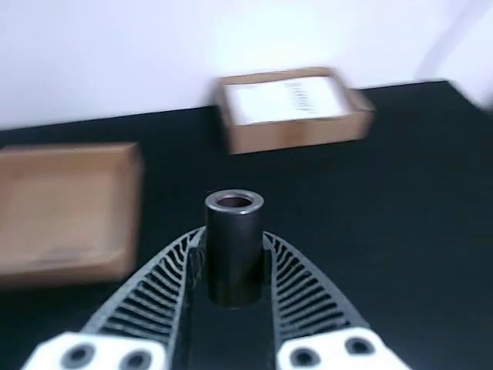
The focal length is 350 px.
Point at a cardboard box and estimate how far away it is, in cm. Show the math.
Pixel: (69, 198)
Edge pixels: (70, 146), (70, 283)
Size in pixels = 283 - 146 = 137 px
True size ~ 16.2 cm
Depth = focal length * true size / size in pixels = 350 * 16.2 / 137 = 41.4 cm
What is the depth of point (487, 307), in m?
0.346
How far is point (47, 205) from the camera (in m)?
0.413
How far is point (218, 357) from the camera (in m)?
0.313
